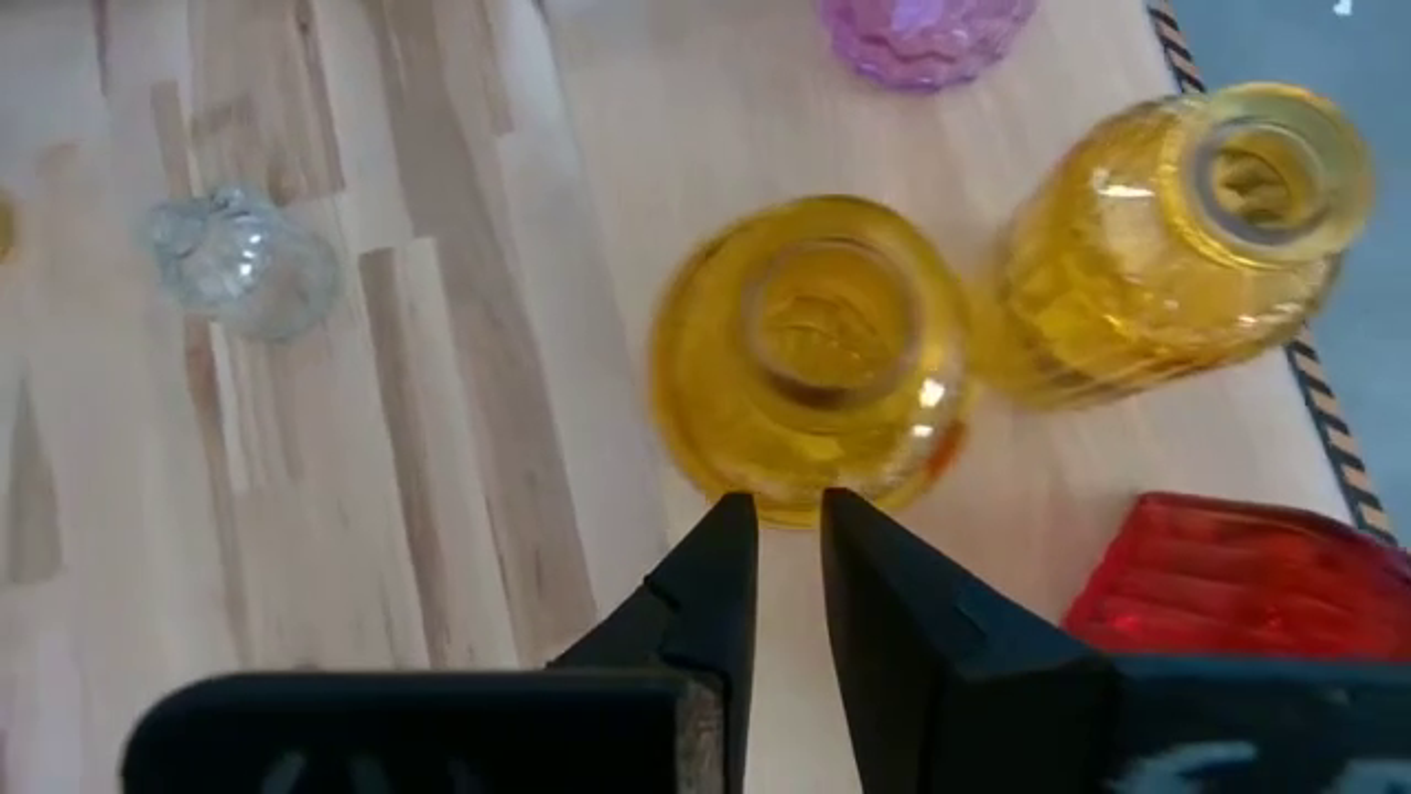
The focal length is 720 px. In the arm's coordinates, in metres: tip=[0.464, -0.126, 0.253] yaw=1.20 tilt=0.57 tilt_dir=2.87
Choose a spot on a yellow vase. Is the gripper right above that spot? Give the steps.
Yellow vase: pixel (1169, 261)
Spot straight below the gripper: (776, 542)
Gap right in the image: about 0.078 m
Gap up in the image: about 0.053 m
Image right, in the arm's axes = (cos(yaw), sin(yaw)) = (cos(1.20), sin(1.20)) = (0.362, 0.932)
Image up, in the arm's axes = (-sin(yaw), cos(yaw)) = (-0.932, 0.362)
Move = gap right * image right + gap up * image up = 0.078 * (0.362, 0.932) + 0.053 * (-0.932, 0.362) = (-0.021, 0.092) m
Goal = tip + move = (0.464, -0.126) + (-0.021, 0.092) = (0.443, -0.034) m
Distance to move = sqrt((-0.021)^2 + 0.092^2) = 0.094 m
Lined up (within 0.02 m)? 0.094 >= 0.02, so no
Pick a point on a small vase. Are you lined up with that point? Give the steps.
Small vase: pixel (248, 265)
Spot straight below the gripper: (776, 542)
Gap right in the image: about -0.256 m
Gap up in the image: about 0.131 m
Image right, in the arm's axes = (cos(yaw), sin(yaw)) = (cos(1.20), sin(1.20)) = (0.362, 0.932)
Image up, in the arm's axes = (-sin(yaw), cos(yaw)) = (-0.932, 0.362)
Move = gap right * image right + gap up * image up = -0.256 * (0.362, 0.932) + 0.131 * (-0.932, 0.362) = (-0.215, -0.191) m
Goal = tip + move = (0.464, -0.126) + (-0.215, -0.191) = (0.249, -0.317) m
Distance to move = sqrt((-0.215)^2 + (-0.191)^2) = 0.288 m
Lined up (within 0.02 m)? 0.288 >= 0.02, so no
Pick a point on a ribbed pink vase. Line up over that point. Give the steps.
Ribbed pink vase: pixel (918, 45)
Spot straight below the gripper: (776, 542)
Gap right in the image: about 0.043 m
Gap up in the image: about 0.143 m
Image right, in the arm's axes = (cos(yaw), sin(yaw)) = (cos(1.20), sin(1.20)) = (0.362, 0.932)
Image up, in the arm's axes = (-sin(yaw), cos(yaw)) = (-0.932, 0.362)
Move = gap right * image right + gap up * image up = 0.043 * (0.362, 0.932) + 0.143 * (-0.932, 0.362) = (-0.118, 0.092) m
Goal = tip + move = (0.464, -0.126) + (-0.118, 0.092) = (0.346, -0.034) m
Distance to move = sqrt((-0.118)^2 + 0.092^2) = 0.150 m
Lined up to begin with (within 0.02 m)? 0.150 >= 0.02, so no
